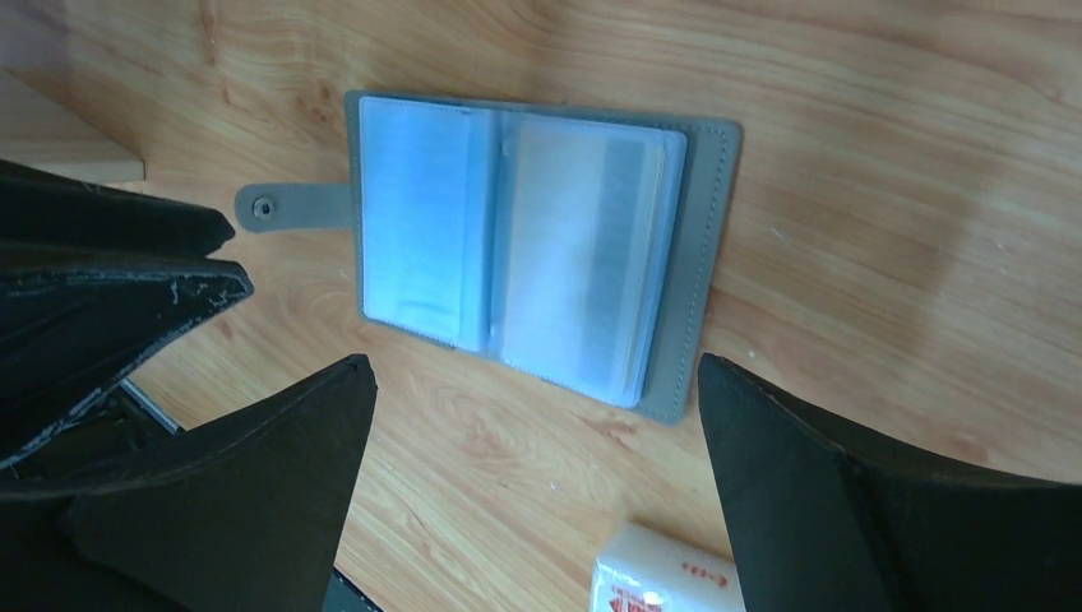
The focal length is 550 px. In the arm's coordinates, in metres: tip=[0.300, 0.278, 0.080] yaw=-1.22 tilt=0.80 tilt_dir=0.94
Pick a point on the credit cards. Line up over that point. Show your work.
Credit cards: pixel (581, 255)
Where the gripper would land: (593, 323)
Offset right in the picture ≈ -0.004 m
Offset up in the picture ≈ 0.024 m
Picture right, in the arm's axes = (cos(yaw), sin(yaw)) = (cos(-1.22), sin(-1.22)) = (0.344, -0.939)
Picture up, in the arm's axes = (-sin(yaw), cos(yaw)) = (0.939, 0.344)
Move = offset right × picture right + offset up × picture up = -0.004 × (0.344, -0.939) + 0.024 × (0.939, 0.344) = (0.021, 0.012) m
Target = tip + move = (0.300, 0.278) + (0.021, 0.012) = (0.321, 0.290) m
Distance to move = √(0.021² + 0.012²) = 0.024 m
Lined up to begin with (within 0.02 m)? 0.024 ≥ 0.02, so no
